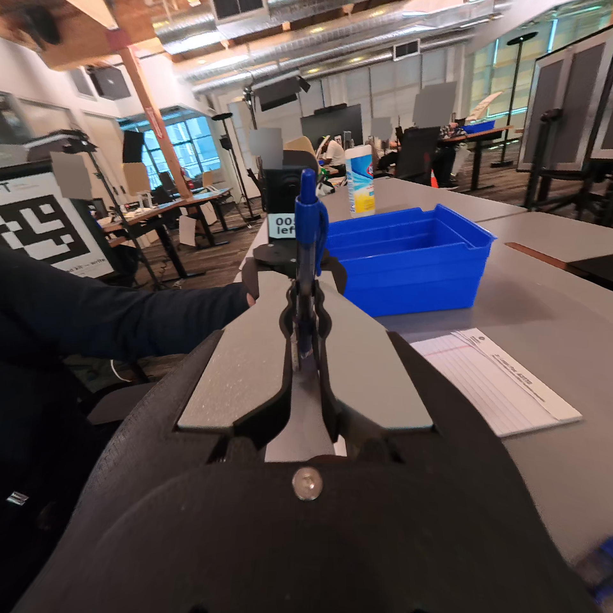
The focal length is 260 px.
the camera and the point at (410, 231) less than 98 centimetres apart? Yes.
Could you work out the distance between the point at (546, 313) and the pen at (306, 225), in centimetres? About 37.6 centimetres.
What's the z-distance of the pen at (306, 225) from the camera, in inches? About 4.0 inches.
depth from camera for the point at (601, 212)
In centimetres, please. About 62.6 centimetres.
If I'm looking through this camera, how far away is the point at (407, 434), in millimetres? About 63 millimetres.
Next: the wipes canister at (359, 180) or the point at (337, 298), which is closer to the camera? The point at (337, 298).
